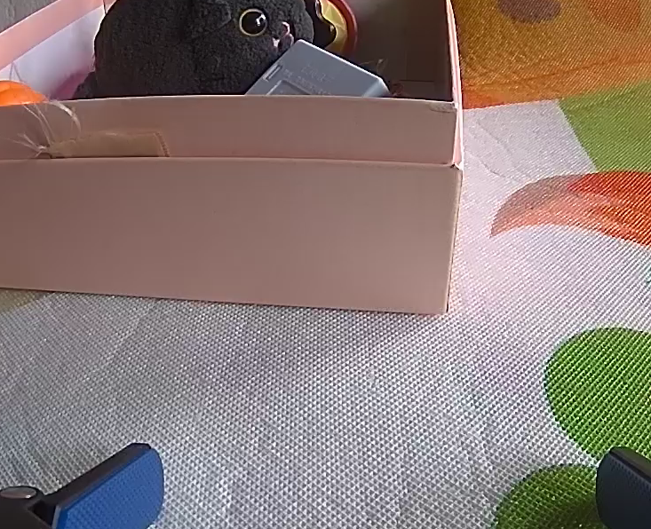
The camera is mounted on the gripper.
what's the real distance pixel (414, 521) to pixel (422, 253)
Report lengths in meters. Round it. 0.07 metres.
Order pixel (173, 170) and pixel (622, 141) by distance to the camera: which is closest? Pixel (173, 170).
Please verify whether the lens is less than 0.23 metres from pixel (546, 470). Yes.
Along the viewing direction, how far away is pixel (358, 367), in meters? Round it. 0.18 metres.
